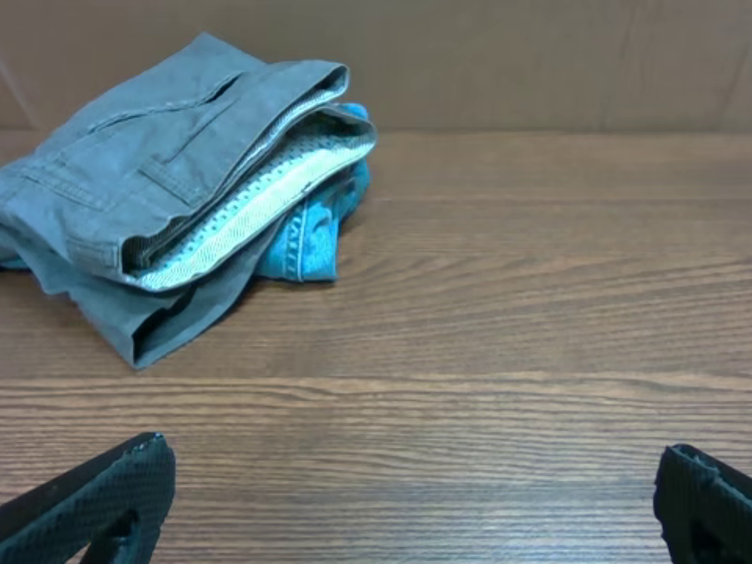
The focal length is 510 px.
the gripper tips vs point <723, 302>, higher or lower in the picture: lower
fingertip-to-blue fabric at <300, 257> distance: 285 millimetres
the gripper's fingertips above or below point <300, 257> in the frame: below
